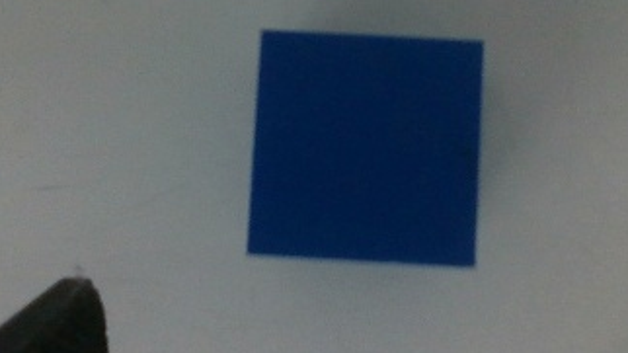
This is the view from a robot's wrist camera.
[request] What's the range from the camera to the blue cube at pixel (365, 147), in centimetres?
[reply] 18.7
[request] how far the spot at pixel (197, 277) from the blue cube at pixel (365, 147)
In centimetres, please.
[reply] 7.8
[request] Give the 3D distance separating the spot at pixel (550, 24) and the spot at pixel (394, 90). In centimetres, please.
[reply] 7.0
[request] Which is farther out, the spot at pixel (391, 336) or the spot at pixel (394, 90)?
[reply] spot at pixel (391, 336)
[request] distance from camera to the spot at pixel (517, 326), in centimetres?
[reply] 23.8
